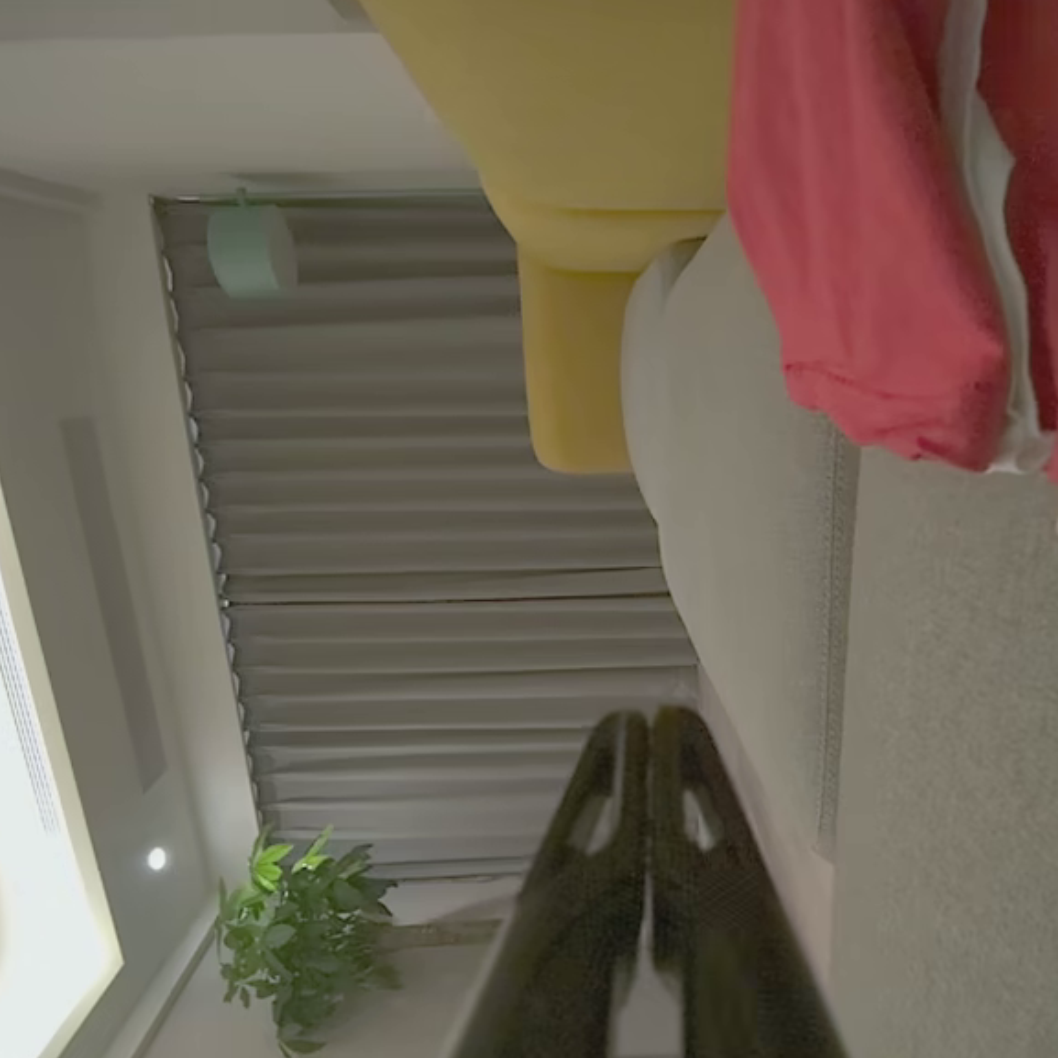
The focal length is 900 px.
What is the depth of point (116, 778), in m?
3.561
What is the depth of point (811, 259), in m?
0.253
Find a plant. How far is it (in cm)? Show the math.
Position in the image: (301, 919)
Opposite edges: (305, 852), (312, 1052)
Size in pixels = √((312 - 305)² + (1052 - 852)²) = 200 px
Physical size ≈ 74.4 cm
Distance from the camera = focal length · physical size / size in pixels = 900 · 74.4 / 200 = 334.8 cm
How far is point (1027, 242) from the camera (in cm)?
17.1
